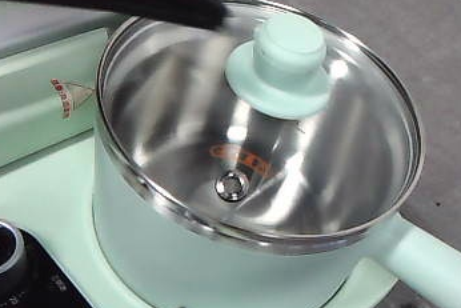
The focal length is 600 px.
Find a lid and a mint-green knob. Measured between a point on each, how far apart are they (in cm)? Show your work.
Lid: pixel (193, 99), depth ≈ 30.2 cm
Mint-green knob: pixel (276, 72), depth ≈ 26.0 cm
Difference in the image plane ≈ 4.3 cm
Depth difference = 30.2 − 26.0 = 4.2 cm
Straight-line distance = √(difference in the image plane² + depth difference²) = √(4.3² + 4.2²) = 6.0 cm
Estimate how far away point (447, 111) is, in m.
0.570
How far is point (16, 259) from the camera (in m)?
0.277
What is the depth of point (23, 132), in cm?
31.9
